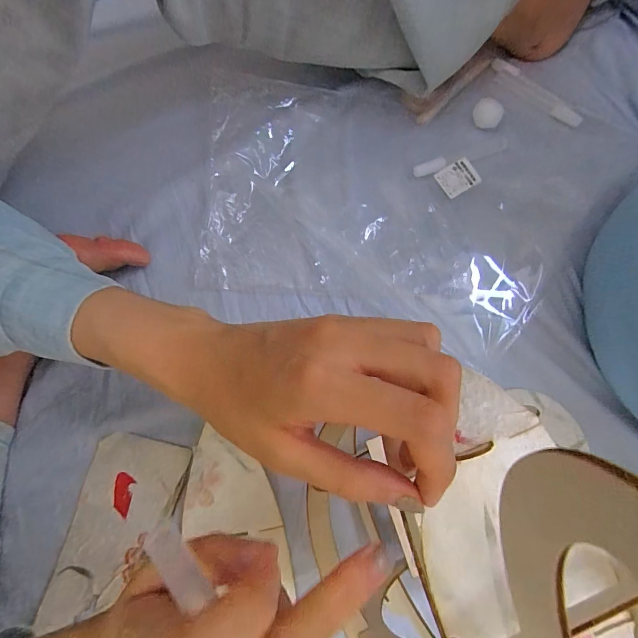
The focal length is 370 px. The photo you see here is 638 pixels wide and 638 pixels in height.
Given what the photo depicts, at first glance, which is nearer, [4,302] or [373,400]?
[373,400]

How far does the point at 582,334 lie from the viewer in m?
0.350

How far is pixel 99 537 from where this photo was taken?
300mm

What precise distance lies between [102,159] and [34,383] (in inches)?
8.99

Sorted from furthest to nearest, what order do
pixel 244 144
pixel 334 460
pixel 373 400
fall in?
pixel 244 144, pixel 334 460, pixel 373 400

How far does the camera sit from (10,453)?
13.07 inches

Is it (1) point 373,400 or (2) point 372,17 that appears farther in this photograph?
(2) point 372,17

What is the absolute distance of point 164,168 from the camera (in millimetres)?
373

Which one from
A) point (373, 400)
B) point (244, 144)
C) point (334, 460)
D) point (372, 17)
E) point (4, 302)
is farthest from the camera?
point (244, 144)

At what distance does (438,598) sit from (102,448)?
0.286 m

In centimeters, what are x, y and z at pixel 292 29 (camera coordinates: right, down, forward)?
(-2.2, -24.1, 31.0)

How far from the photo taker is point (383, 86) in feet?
1.241

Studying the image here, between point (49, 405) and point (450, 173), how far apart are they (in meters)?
0.433

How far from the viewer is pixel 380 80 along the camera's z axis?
1.231ft

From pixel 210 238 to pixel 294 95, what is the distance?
0.170 m

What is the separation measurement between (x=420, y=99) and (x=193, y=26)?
220mm

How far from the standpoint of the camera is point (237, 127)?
0.366m

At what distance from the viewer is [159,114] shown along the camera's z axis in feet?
1.255

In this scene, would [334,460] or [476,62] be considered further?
[476,62]

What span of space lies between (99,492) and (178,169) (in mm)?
303

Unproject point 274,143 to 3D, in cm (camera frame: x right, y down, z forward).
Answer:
(-4.4, -17.4, 36.9)

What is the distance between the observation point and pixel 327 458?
164 mm

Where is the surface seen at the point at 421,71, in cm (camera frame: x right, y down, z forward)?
(9.9, -23.9, 36.0)
